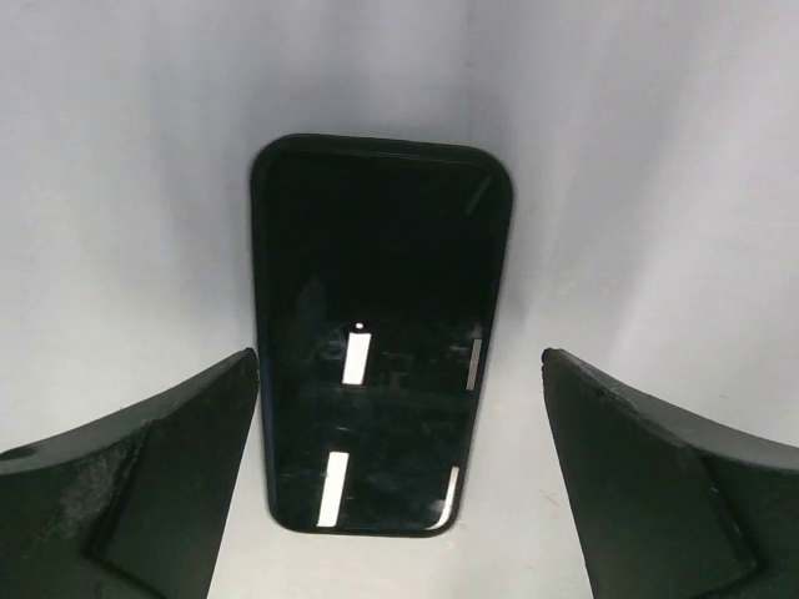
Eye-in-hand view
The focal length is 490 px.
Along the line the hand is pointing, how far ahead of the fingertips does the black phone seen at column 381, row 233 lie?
0.027 meters
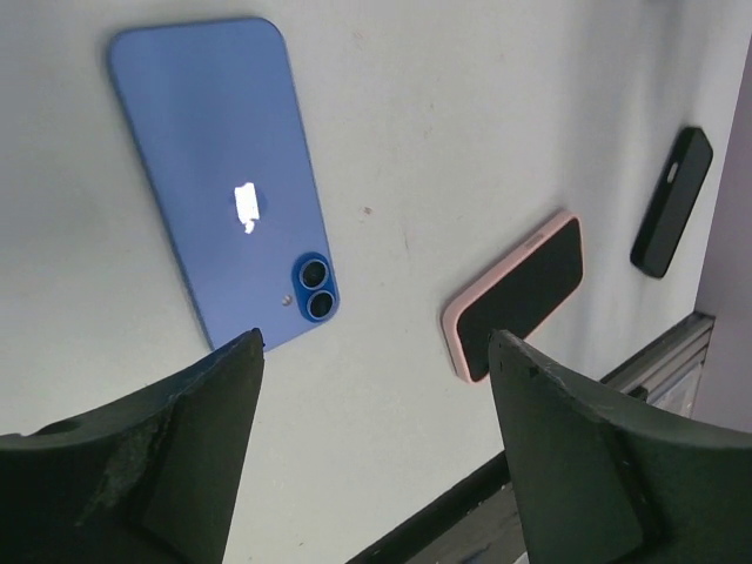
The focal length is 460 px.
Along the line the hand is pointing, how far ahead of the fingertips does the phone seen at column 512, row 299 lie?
0.125 meters
